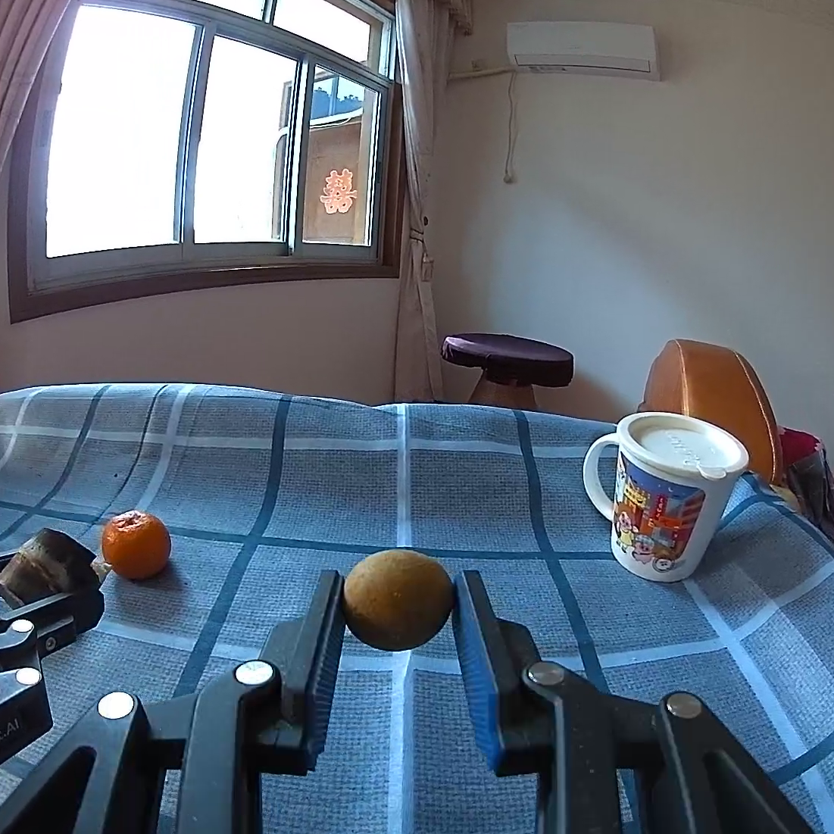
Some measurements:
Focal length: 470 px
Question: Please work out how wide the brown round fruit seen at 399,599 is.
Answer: 2.6 cm

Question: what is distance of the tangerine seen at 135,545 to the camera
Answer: 25.0 cm

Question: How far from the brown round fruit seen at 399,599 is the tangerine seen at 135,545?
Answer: 21.6 cm

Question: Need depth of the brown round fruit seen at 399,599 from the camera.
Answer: 10.5 cm

